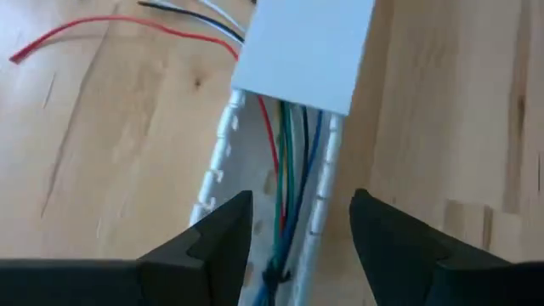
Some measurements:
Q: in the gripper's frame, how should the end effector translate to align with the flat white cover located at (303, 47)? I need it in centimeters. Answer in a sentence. Aiming the tool tip at the flat white cover located at (303, 47) without moving forward requires 0.2 centimetres right and 5.9 centimetres up.
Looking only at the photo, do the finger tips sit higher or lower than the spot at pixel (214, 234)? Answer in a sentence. The finger tips are higher in the photo.
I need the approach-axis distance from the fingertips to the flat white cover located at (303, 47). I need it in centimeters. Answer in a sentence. The remaining forward travel before the fingers are even with the flat white cover located at (303, 47) is 2.9 centimetres.
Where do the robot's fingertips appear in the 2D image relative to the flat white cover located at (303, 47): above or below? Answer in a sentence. The robot's fingertips appear below the flat white cover located at (303, 47) in the 2D image.
